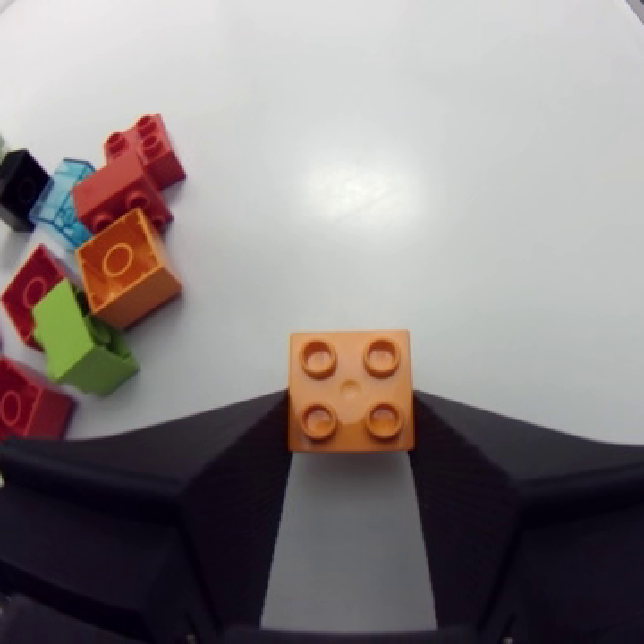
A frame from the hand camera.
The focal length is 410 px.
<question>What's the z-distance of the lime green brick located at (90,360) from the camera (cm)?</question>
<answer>About 11.0 centimetres.</answer>
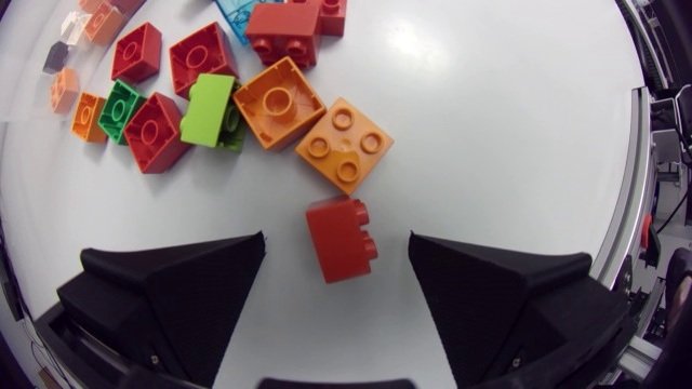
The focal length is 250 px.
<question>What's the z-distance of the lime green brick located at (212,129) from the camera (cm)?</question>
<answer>About 9.1 centimetres.</answer>
